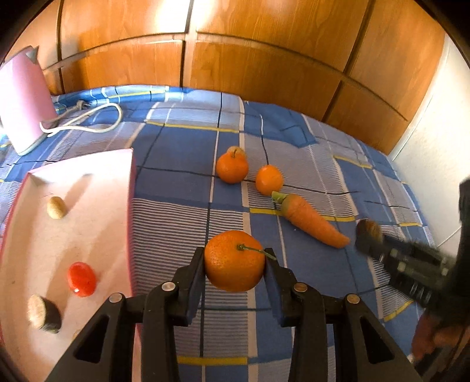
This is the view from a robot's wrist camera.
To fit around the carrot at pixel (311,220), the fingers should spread 3 cm.
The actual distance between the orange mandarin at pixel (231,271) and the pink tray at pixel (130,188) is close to 13 cm.
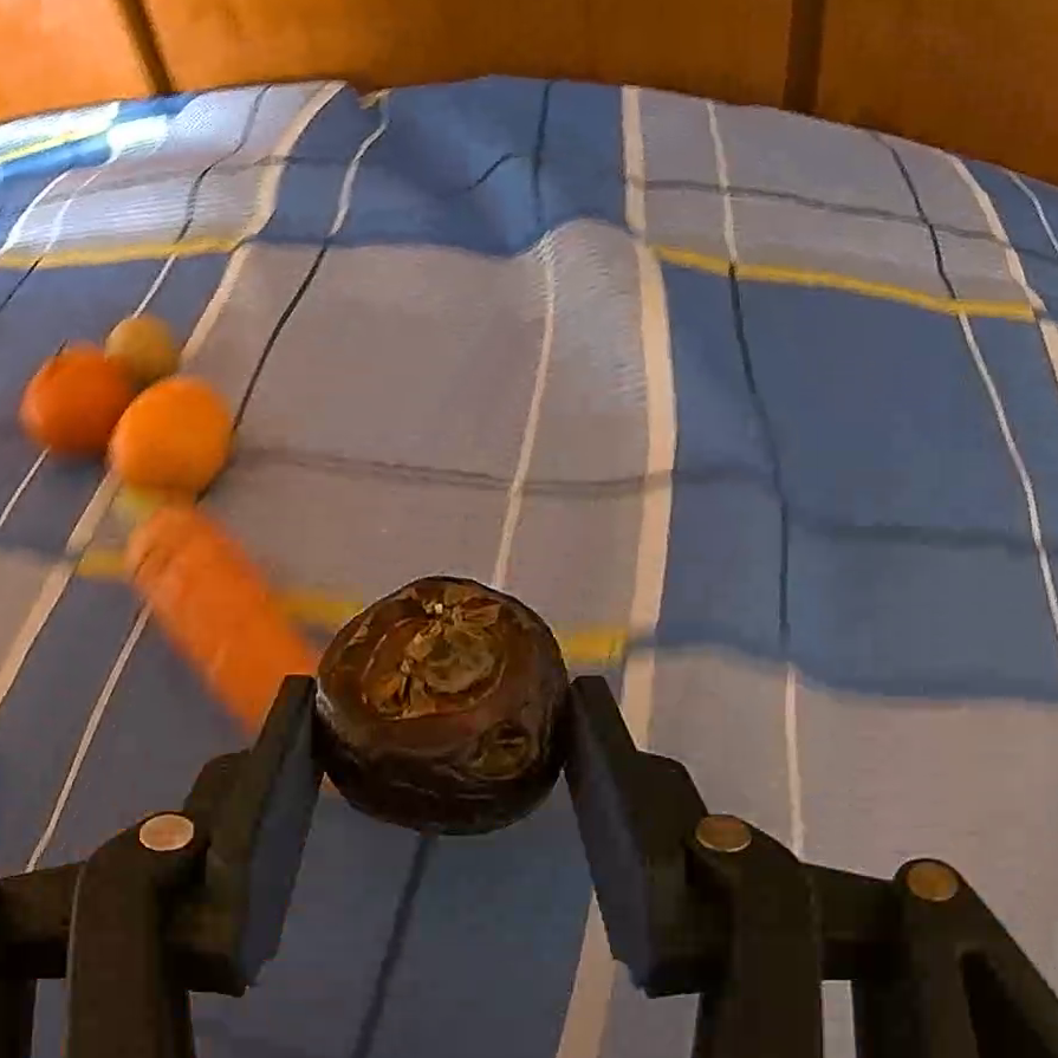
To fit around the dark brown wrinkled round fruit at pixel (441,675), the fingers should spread 4 cm.
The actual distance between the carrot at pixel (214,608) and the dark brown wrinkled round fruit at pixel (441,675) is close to 8 cm.
